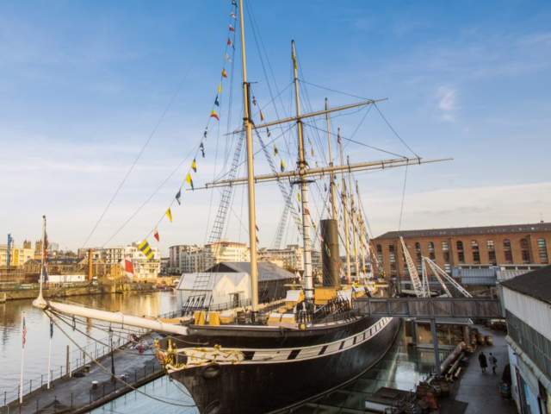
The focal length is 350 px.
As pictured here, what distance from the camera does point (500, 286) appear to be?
16859 millimetres

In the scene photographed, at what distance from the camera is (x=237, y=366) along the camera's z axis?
1237 centimetres

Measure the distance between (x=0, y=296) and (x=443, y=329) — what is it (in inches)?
3242

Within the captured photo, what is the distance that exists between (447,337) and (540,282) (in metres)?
24.8

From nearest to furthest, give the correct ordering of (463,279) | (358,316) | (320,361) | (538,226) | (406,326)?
(320,361), (358,316), (406,326), (463,279), (538,226)

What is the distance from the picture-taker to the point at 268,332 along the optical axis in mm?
12312

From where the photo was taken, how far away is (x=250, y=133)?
16062 millimetres

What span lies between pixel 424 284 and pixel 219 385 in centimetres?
2981

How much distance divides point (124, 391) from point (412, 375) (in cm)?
1670

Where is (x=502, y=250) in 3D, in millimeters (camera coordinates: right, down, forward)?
(38761, 7429, 59594)

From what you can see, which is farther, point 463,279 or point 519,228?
point 519,228

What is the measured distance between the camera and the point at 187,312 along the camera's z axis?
18297mm

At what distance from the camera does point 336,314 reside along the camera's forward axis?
1672 centimetres

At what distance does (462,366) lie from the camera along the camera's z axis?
20.5 m

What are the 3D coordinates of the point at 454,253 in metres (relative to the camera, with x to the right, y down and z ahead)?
(31.88, 8.22, 62.25)

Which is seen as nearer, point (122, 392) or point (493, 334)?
point (122, 392)

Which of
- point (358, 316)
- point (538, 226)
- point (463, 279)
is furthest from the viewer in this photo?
point (538, 226)

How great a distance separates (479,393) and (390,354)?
38.9 feet

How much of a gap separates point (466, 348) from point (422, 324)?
961 centimetres

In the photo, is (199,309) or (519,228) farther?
(519,228)

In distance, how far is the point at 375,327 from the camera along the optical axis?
2295 cm

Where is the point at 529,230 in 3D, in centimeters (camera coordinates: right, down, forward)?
(4288, 399, 5878)

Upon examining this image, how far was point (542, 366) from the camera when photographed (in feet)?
30.1
